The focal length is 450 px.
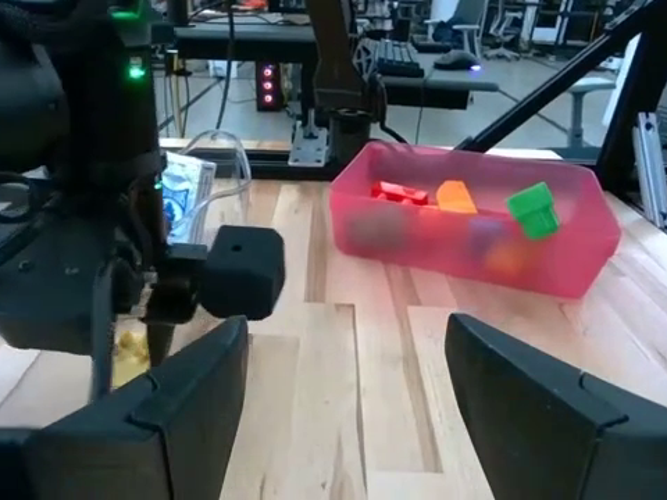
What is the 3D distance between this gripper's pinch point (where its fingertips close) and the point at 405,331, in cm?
25.5

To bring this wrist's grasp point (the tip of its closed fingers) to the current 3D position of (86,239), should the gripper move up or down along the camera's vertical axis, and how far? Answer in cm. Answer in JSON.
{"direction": "up", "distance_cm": 2.5}

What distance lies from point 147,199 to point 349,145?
0.431m

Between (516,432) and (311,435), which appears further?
(311,435)

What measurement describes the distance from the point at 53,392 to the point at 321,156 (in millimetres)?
460

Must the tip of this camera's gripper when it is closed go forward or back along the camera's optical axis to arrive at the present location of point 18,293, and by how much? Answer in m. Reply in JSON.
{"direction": "forward", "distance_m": 0.057}

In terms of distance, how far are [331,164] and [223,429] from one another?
0.562m

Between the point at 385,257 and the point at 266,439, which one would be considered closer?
the point at 266,439

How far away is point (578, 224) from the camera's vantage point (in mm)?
482

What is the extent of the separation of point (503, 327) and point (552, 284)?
0.074m

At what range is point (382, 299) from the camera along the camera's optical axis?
39.2cm

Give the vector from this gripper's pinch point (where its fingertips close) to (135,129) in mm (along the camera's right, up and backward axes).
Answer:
(-91, 73, -83)

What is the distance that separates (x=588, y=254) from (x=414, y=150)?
25.1 centimetres

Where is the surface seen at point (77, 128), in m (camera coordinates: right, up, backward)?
(-0.106, 0.051, -0.181)

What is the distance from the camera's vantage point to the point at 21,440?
1.32 inches

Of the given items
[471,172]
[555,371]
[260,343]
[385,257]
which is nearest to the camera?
[555,371]

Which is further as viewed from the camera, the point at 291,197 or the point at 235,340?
the point at 291,197

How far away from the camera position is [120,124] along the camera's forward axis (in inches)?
7.37

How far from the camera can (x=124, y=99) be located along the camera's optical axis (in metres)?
0.185

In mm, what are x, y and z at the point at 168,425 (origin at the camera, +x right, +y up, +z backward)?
(-22, -24, -59)

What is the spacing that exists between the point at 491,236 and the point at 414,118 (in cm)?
72.2

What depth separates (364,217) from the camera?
42.6 cm

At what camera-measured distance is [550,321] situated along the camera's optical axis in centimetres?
37.7

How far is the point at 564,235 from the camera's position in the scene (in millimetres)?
376

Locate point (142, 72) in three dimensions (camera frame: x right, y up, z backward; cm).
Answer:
(-8.2, 7.6, -18.9)

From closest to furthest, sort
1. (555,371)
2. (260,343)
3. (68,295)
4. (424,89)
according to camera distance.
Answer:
(555,371) < (68,295) < (260,343) < (424,89)

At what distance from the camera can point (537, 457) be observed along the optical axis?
73 mm
